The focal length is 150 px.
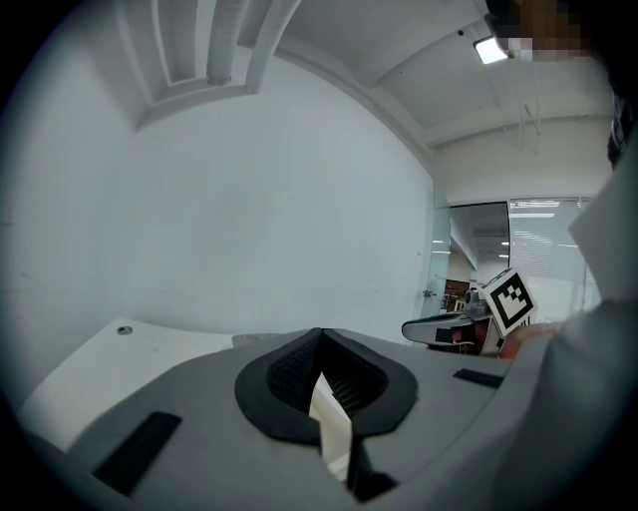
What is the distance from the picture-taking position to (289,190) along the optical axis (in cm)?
71.3

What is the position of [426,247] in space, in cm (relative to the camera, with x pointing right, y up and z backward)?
(118.2, 9.2, -147.1)

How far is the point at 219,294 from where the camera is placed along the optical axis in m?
0.581

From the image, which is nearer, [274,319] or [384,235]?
[274,319]

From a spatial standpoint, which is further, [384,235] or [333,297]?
[384,235]

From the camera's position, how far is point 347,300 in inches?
36.84

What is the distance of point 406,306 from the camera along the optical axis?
1332 mm

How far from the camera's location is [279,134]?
25.78 inches

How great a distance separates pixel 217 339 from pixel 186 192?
621 mm

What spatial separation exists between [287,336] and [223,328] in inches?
27.87

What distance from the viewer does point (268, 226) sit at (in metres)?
0.675

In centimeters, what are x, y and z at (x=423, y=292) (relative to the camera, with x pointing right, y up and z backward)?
(108.2, -39.5, -137.3)

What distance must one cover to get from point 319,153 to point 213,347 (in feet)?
3.502

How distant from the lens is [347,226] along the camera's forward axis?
2.965 feet

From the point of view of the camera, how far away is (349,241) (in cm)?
91.5

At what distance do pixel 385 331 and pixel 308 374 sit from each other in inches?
53.97

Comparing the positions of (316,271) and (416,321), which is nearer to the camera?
(416,321)
